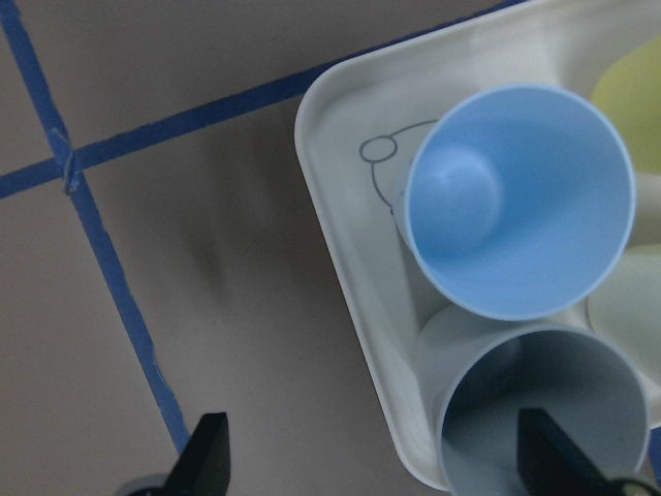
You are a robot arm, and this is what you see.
| the point at [13, 361] z distance from camera | 23.1 cm |
| the point at [591, 471] camera range | 11.1 cm |
| point-to-point distance the point at [13, 361]–the point at [591, 471] | 24.5 cm |
| the point at [103, 266] camera range | 22.8 cm |
| the point at [185, 333] depth | 23.5 cm |
| the point at [413, 289] distance from the point at [185, 333] | 11.5 cm |
